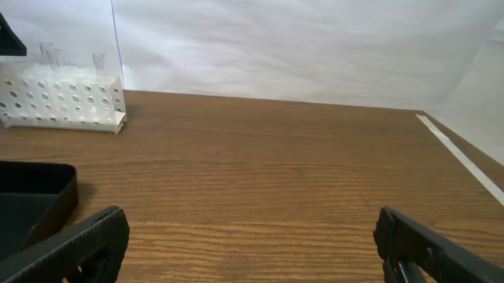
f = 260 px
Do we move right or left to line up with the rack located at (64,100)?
Left
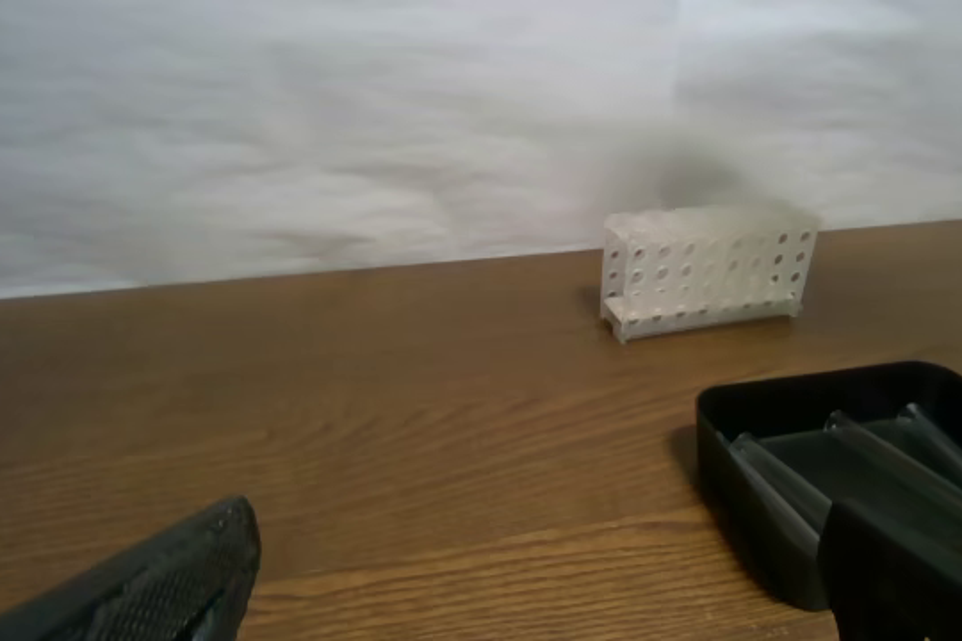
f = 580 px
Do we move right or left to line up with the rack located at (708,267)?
Right
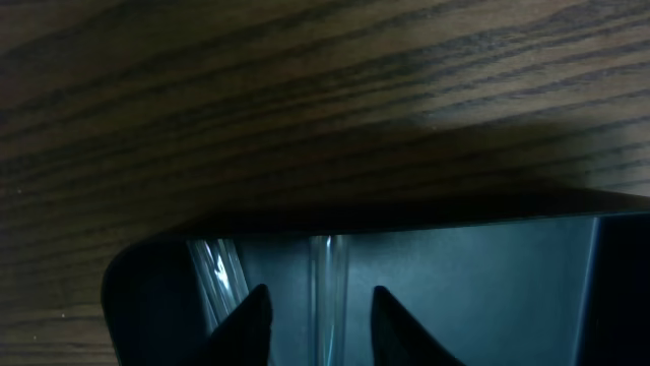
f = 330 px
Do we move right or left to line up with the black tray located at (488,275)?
Right
